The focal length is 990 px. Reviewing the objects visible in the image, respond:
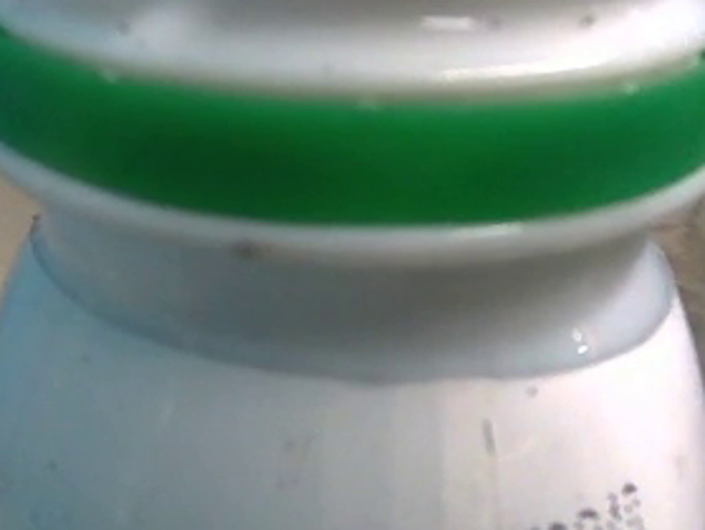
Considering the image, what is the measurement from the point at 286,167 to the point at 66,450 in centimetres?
2.2

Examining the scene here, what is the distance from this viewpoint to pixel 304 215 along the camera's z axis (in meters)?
0.052

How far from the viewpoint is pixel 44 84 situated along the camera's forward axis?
0.054 m

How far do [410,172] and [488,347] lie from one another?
12mm

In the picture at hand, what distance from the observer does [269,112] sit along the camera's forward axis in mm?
51

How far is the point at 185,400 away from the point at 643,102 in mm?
31

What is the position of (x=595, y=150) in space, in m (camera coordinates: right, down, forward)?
(0.013, -0.006, 0.055)

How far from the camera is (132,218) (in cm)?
5.4

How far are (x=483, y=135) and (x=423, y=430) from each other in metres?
0.017

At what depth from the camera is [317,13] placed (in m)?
0.051

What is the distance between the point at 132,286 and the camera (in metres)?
0.057

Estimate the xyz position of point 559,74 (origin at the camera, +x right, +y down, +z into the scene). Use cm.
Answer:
(1.1, -1.0, 5.4)

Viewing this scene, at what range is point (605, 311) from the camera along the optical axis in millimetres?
62

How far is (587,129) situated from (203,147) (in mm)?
21

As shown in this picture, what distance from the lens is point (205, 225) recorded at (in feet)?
0.173

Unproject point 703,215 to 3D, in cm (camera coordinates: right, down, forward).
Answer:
(17.6, -2.5, 50.1)

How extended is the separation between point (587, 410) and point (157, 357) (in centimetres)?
2.6

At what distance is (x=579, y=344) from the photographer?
2.40 inches
